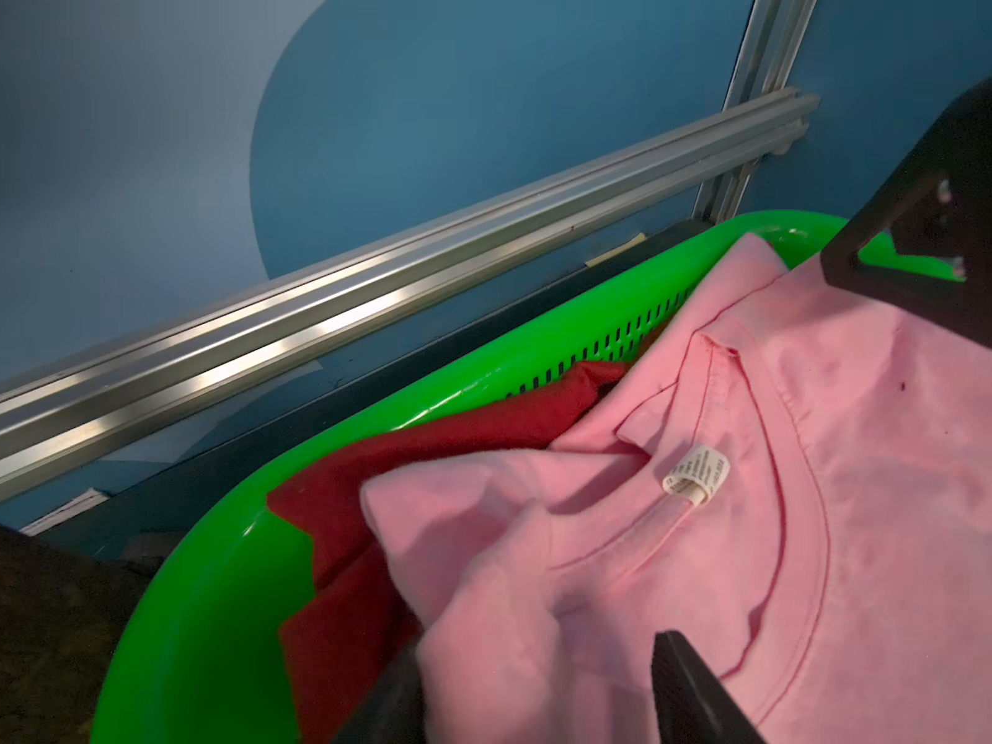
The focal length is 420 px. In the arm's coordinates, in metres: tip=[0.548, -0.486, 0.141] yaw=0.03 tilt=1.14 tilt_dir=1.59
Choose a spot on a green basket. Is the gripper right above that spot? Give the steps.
Green basket: pixel (198, 677)
Where the gripper would land: (547, 658)
Error right in the picture ≈ -0.097 m
Error up in the picture ≈ -0.005 m
Picture right, in the arm's axes = (cos(yaw), sin(yaw)) = (cos(0.03), sin(0.03)) = (1.000, 0.030)
Picture up, in the arm's axes = (-sin(yaw), cos(yaw)) = (-0.030, 1.000)
Move = error right × picture right + error up × picture up = -0.097 × (1.000, 0.030) + (-0.005) × (-0.030, 1.000) = (-0.097, -0.008) m
New position = tip + move = (0.548, -0.486) + (-0.097, -0.008) = (0.451, -0.494) m
Length of the move = √((-0.097)² + (-0.008)²) = 0.097 m
Lined up (within 0.02 m)? 0.097 ≥ 0.02, so no
